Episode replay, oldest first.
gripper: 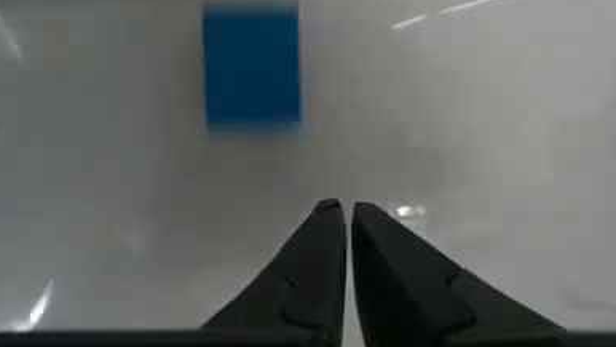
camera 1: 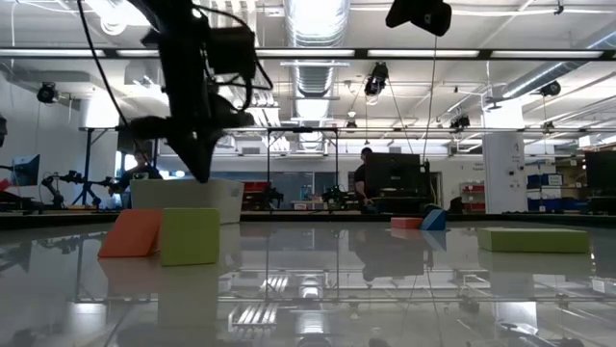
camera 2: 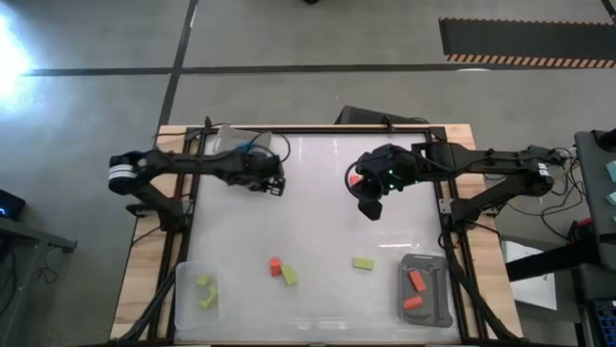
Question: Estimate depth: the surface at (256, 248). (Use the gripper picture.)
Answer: ~18.6 centimeters

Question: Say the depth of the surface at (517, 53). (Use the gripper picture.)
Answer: ~18.1 centimeters

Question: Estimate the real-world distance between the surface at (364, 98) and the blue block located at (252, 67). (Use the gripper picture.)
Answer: ~4.6 centimeters

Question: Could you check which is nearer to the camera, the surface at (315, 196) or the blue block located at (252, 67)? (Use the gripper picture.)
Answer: the blue block located at (252, 67)

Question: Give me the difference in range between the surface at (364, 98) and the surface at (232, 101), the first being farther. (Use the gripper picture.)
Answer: ~2.6 centimeters

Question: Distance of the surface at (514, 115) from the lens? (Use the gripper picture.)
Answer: ~18.3 centimeters

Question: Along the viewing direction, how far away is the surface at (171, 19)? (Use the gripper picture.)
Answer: ~17.6 centimeters

